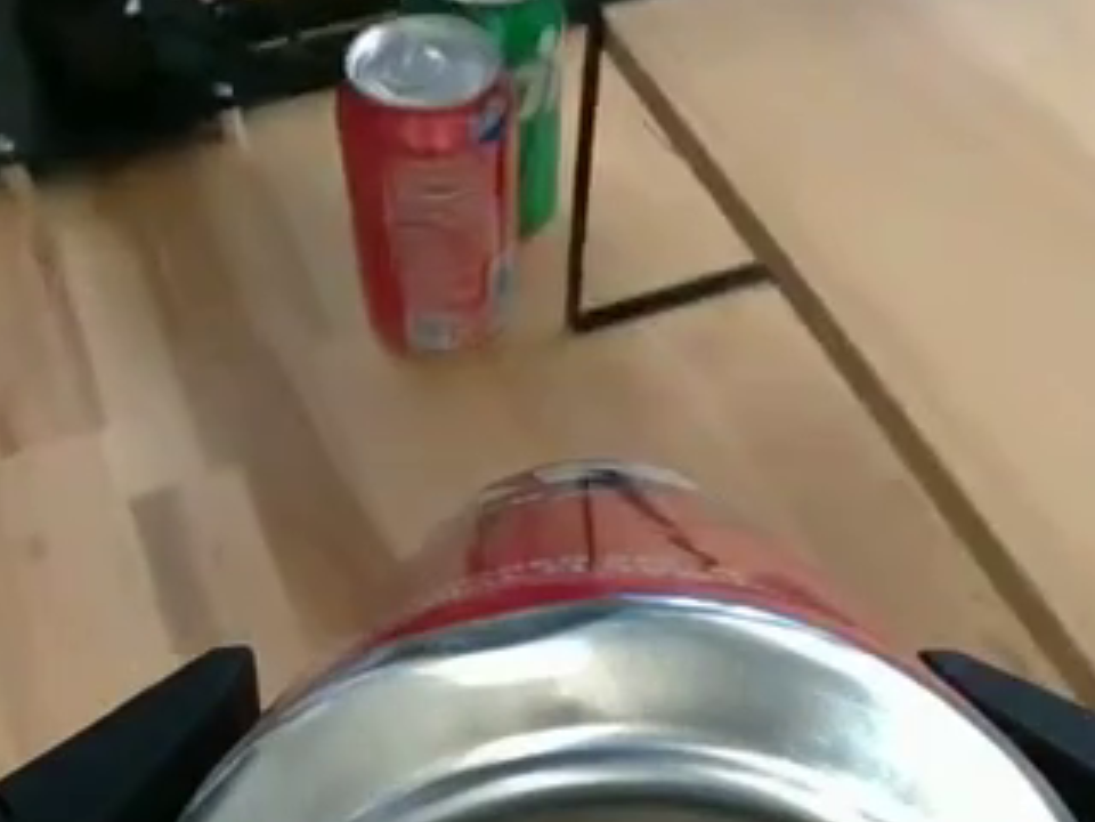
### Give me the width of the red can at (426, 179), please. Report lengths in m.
0.062 m

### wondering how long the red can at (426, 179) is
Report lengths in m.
0.127 m

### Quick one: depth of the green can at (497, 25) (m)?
0.410 m

